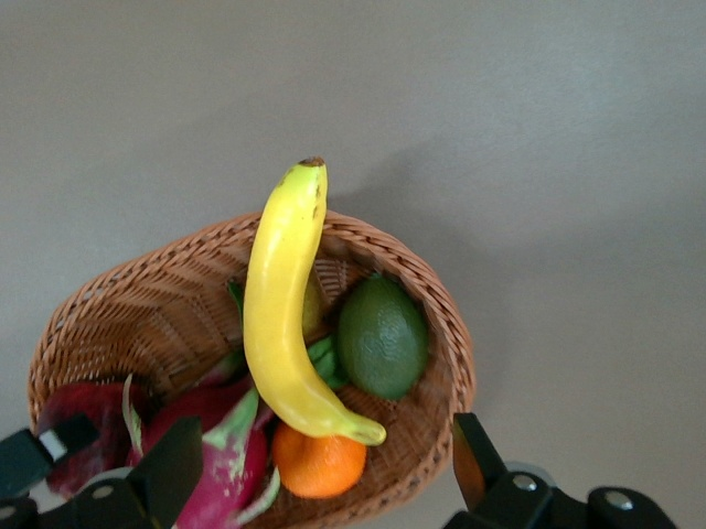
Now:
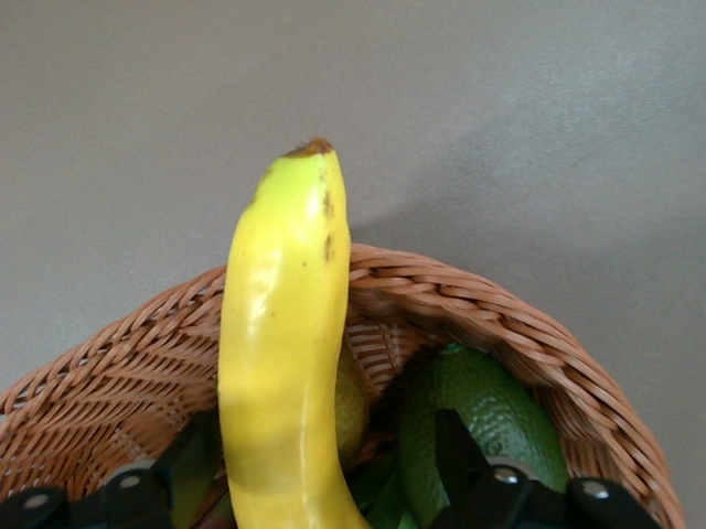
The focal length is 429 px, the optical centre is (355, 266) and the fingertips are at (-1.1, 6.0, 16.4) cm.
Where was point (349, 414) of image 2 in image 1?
[310, 307]
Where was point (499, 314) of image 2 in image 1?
[398, 256]
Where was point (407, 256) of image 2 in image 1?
[354, 220]
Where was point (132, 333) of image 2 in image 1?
[190, 246]
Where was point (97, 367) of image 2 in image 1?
[165, 265]
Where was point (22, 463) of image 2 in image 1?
[100, 323]
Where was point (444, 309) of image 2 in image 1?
[370, 251]
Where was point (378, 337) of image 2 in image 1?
[334, 268]
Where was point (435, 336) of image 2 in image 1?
[367, 270]
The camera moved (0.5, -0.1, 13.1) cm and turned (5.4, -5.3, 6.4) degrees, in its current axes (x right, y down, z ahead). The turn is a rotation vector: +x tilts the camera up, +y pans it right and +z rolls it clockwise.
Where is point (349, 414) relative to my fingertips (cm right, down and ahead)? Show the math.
In image 1: (310, 307)
Lens distortion: small
Without the rotation = (310, 307) rotated by (-5.4, 5.3, -6.4) degrees = (357, 351)
Parallax in y = 351 - 414 = -63 px
Pixels from centre = 351 - 266 = 85 px
Depth = (focal length * move down - pixels from centre * move ahead) / parallax = (429 * (-0.1) - 85 * 13.1) / (-63) = (-42.9 - 1113.5) / (-63) = -1156.4 / (-63) = 18.4 cm
Right of the camera = (x - centre x) * depth / focal length = (349 - 355) * 18.4 / 429 = -0.3 cm
Down from the camera = (y - centre y) * depth / focal length = (414 - 266) * 18.4 / 429 = 6.3 cm
Offset = (right, down, depth) - fingertips = (-0.3, 6.3, 18.4) - (-1.1, 6.0, 16.4) = (0.8, 0.3, 2.0) cm
If I closed now, would that point be between the fingertips? no
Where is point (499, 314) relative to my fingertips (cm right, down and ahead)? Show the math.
In image 1: (398, 256)
Lens distortion: small
Without the rotation = (398, 256) rotated by (-5.4, 5.3, -6.4) degrees = (439, 290)
Parallax in x = 439 - 499 = -60 px
Pixels from centre = 439 - 355 = 84 px
Depth = (focal length * move right - pixels from centre * move ahead) / parallax = (429 * 0.5 - 84 * 13.1) / (-60) = (214.5 - 1100.4) / (-60) = -885.9 / (-60) = 14.8 cm
Right of the camera = (x - centre x) * depth / focal length = (499 - 355) * 14.8 / 429 = 5.0 cm
Down from the camera = (y - centre y) * depth / focal length = (314 - 266) * 14.8 / 429 = 1.7 cm
Offset = (right, down, depth) - fingertips = (5.0, 1.7, 14.8) - (-1.1, 6.0, 16.4) = (6.1, -4.3, -1.6) cm
If I closed now, would that point be between the fingertips? no
